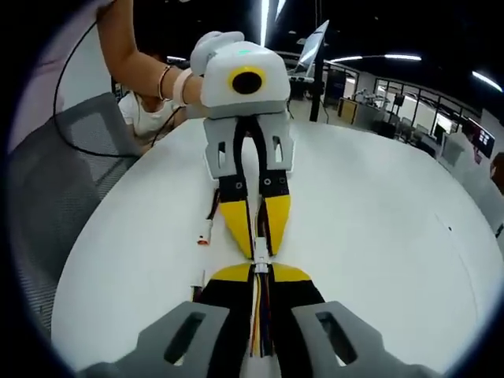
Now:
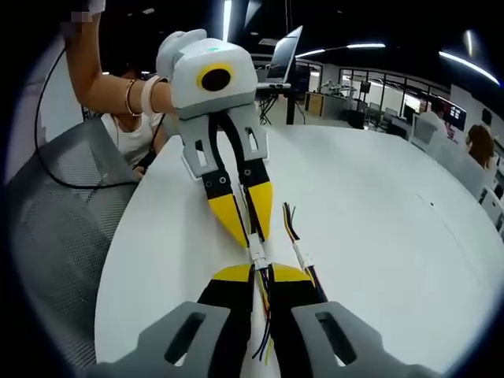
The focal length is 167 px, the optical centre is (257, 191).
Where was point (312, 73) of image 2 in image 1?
[348, 79]
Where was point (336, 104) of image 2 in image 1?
[369, 114]
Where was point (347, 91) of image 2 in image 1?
[381, 102]
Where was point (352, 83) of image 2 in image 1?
[386, 95]
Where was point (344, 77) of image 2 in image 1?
[379, 87]
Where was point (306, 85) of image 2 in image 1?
[341, 91]
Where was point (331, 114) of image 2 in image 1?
[363, 123]
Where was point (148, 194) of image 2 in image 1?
[143, 167]
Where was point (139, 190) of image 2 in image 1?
[138, 163]
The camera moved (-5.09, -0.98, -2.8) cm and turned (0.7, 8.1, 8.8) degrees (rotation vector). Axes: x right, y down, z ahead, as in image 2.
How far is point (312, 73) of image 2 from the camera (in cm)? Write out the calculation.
In image 1: (348, 79)
Lens distortion: too large to triangulate
Estimated depth ≈ 451.1 cm
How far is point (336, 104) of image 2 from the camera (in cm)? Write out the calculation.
In image 1: (369, 114)
Lens distortion: too large to triangulate
Estimated depth ≈ 372.5 cm
